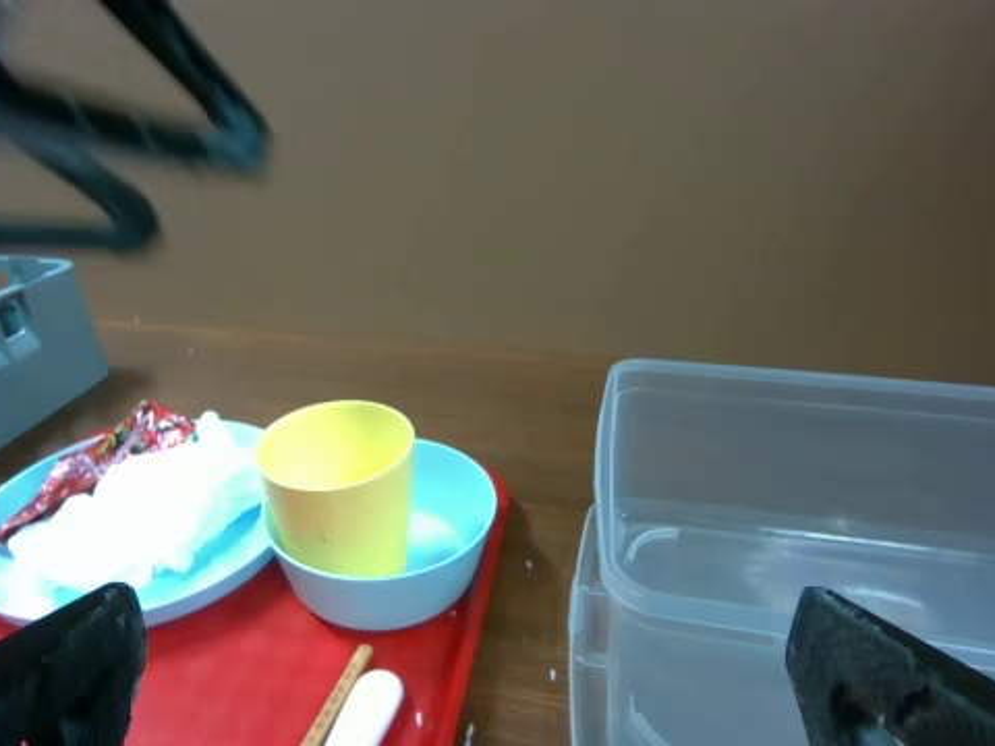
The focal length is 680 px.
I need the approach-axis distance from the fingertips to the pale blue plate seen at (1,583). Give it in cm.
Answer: Approximately 19.5 cm.
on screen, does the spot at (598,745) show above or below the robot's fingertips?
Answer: The spot at (598,745) appears below the robot's fingertips in the picture.
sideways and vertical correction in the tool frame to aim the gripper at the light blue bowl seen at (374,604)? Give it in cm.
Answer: It's 4.4 cm left and 15.5 cm down in the gripper's frame.
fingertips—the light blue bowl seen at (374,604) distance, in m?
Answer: I'd put it at 0.231 m.
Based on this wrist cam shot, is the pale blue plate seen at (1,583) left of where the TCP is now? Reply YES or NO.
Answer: YES
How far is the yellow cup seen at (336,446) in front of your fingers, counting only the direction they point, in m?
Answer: The yellow cup seen at (336,446): 0.232 m.
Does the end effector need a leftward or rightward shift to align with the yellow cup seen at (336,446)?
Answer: Left, I think.
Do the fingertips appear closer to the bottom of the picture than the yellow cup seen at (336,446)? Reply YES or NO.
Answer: YES.
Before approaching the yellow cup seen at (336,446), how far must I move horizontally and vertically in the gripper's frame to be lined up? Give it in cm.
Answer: The in-plane displacement from the gripper axis to the yellow cup seen at (336,446) amounts to 6.9 cm left and 11.1 cm down.
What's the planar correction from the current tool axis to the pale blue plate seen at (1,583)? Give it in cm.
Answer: The alignment correction needed for the pale blue plate seen at (1,583) in the gripper's own frame is 24.3 cm left and 17.2 cm down.
